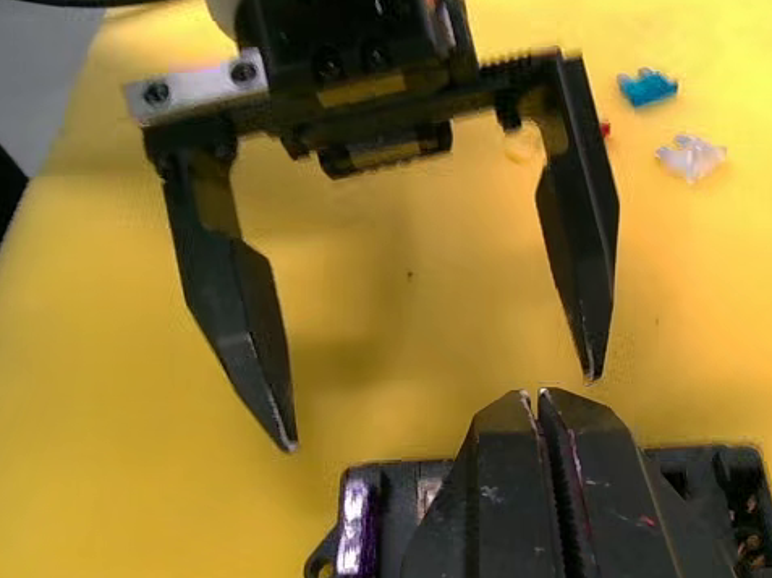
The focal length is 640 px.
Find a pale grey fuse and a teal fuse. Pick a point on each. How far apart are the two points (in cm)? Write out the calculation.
Pale grey fuse: pixel (690, 157), depth ≈ 22.0 cm
Teal fuse: pixel (648, 85), depth ≈ 24.0 cm
Gap across the image ≈ 3.6 cm
Depth gap = 24.0 - 22.0 = 2.0 cm
Straight-line distance = sqrt(gap across the image^2 + depth gap^2) = sqrt(3.6^2 + 2.0^2) = 4.1 cm
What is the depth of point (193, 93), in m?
0.142
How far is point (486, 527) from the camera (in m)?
0.063
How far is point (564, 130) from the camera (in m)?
0.151
